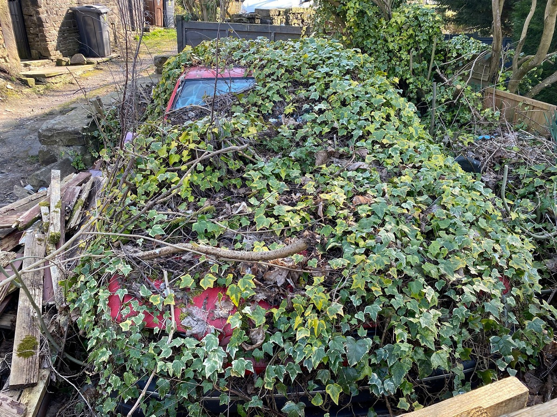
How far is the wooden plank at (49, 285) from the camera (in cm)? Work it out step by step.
Edge pixels: (47, 268), (49, 304)
True size ≈ 31.6 cm
Size in pixels = √((49 - 47)² + (304 - 268)²) = 36 px
Focal length ≈ 390 px
Depth = focal length · true size / size in pixels = 390 · 31.6 / 36 = 342.3 cm
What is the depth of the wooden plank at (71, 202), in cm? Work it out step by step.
Edge pixels: (80, 185), (66, 219)
True size ≈ 39.5 cm
Size in pixels = √((80 - 66)² + (219 - 185)²) = 37 px
Depth = focal length · true size / size in pixels = 390 · 39.5 / 37 = 416.4 cm
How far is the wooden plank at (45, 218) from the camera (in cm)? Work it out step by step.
Edge pixels: (43, 204), (46, 232)
True size ≈ 28.5 cm
Size in pixels = √((46 - 43)² + (232 - 204)²) = 28 px
Depth = focal length · true size / size in pixels = 390 · 28.5 / 28 = 397.0 cm
